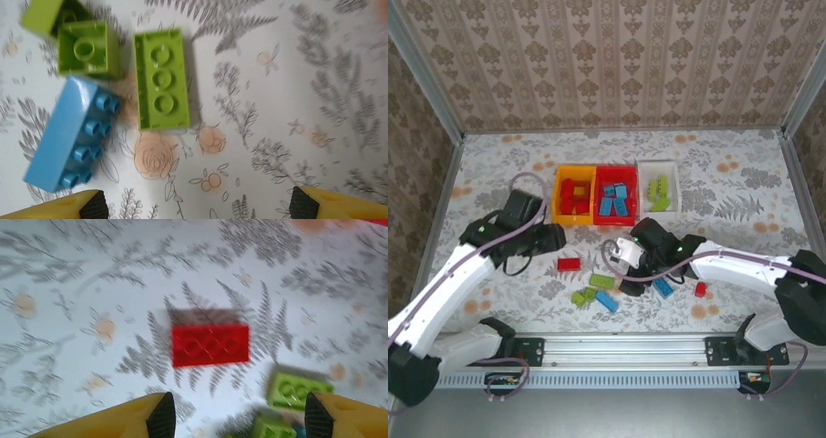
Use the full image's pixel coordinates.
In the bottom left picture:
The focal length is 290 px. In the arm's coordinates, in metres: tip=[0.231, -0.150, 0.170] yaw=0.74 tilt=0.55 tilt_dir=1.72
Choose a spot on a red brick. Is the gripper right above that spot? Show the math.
Red brick: pixel (210, 344)
Where the gripper would land: (183, 345)
Offset right in the picture ≈ 0.022 m
Offset up in the picture ≈ -0.001 m
Picture right, in the arm's axes = (cos(yaw), sin(yaw)) = (cos(0.74), sin(0.74)) = (0.738, 0.674)
Picture up, in the arm's axes = (-sin(yaw), cos(yaw)) = (-0.674, 0.738)
Move = offset right × picture right + offset up × picture up = 0.022 × (0.738, 0.674) + (-0.001) × (-0.674, 0.738) = (0.017, 0.014) m
Target = tip + move = (0.231, -0.150) + (0.017, 0.014) = (0.248, -0.136) m
Distance to move = √(0.017² + 0.014²) = 0.022 m
Lined up (within 0.02 m)? 0.022 ≥ 0.02, so no
